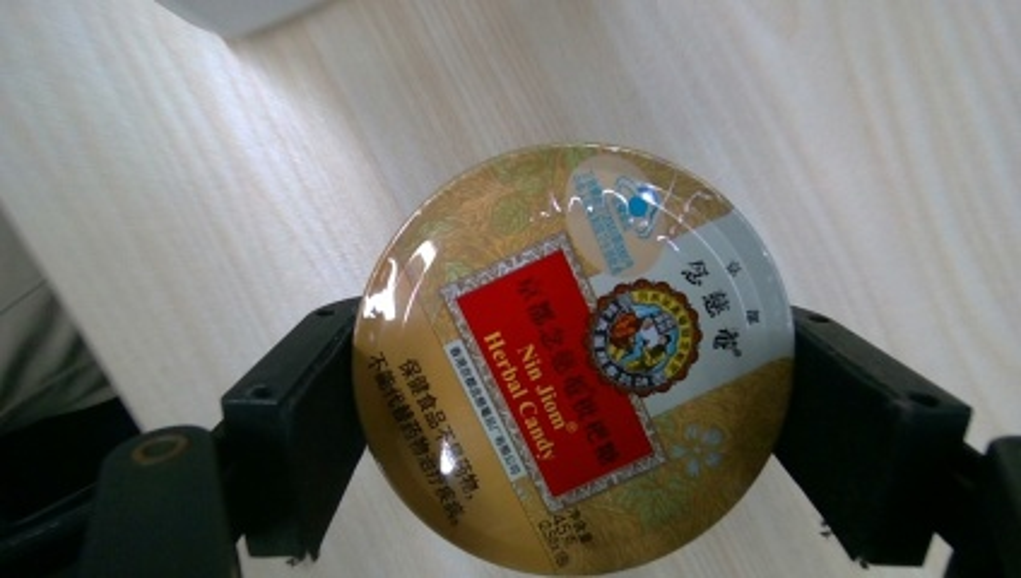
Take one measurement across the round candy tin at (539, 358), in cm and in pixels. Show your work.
Real size ≈ 6.9 cm
Edges: (355, 358), (791, 358)
Size in pixels = 791 - 355 = 436 px
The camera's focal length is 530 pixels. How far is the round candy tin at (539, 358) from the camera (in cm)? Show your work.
Distance = focal length × real size / size in pixels = 530 × 6.9 / 436 = 8.4 cm
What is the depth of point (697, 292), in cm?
7.9
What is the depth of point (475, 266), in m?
0.079
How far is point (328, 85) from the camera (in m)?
0.158
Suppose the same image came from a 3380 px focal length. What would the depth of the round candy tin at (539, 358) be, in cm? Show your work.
Distance = focal length × real size / size in pixels = 3380 × 6.9 / 436 = 53.5 cm
